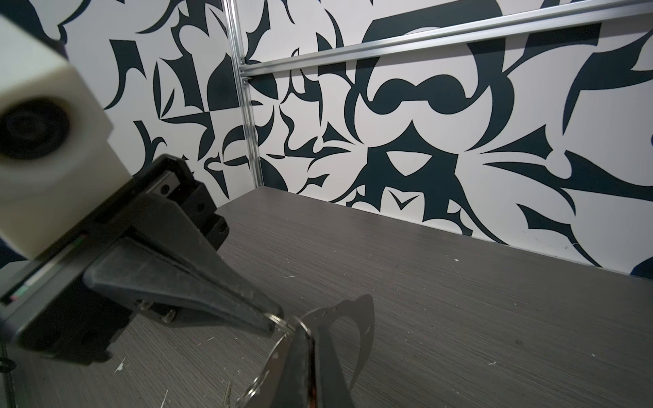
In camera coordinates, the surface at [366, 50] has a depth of 54.8 cm.
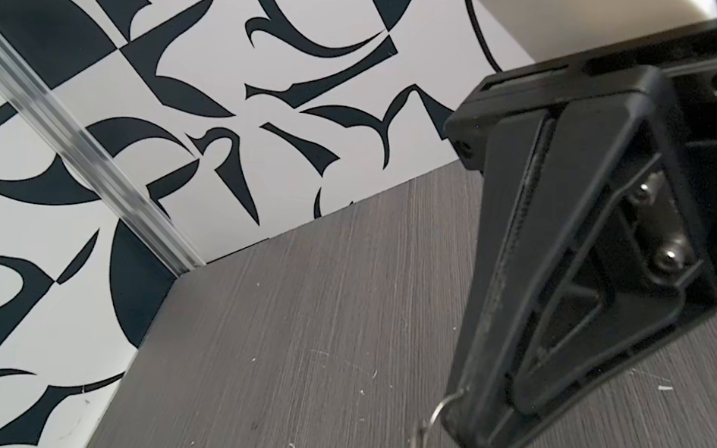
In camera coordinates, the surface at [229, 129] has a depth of 75.8 cm.
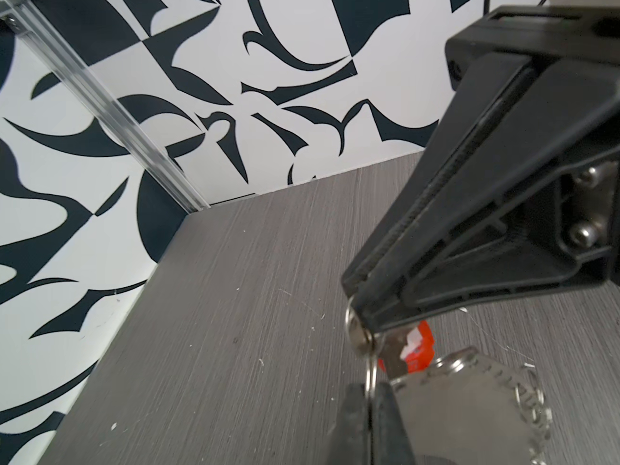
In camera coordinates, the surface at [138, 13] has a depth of 55.8 cm.
